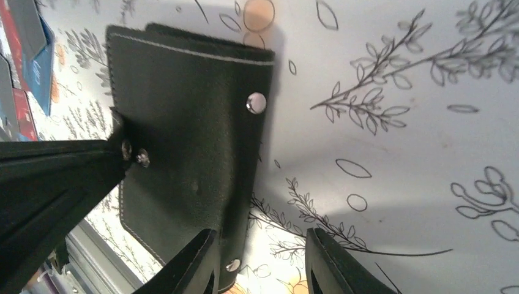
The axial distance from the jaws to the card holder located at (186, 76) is 19 mm.
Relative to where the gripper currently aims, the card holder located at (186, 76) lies 28 mm left and 56 mm up.
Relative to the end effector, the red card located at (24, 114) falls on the left.
